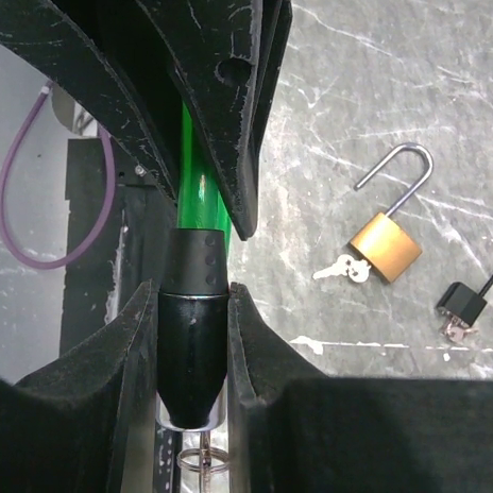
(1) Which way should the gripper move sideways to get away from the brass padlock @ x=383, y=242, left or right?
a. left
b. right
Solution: a.
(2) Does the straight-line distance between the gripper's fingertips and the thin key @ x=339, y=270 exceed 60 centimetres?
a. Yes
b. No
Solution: b.
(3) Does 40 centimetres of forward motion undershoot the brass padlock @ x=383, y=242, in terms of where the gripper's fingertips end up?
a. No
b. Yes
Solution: a.
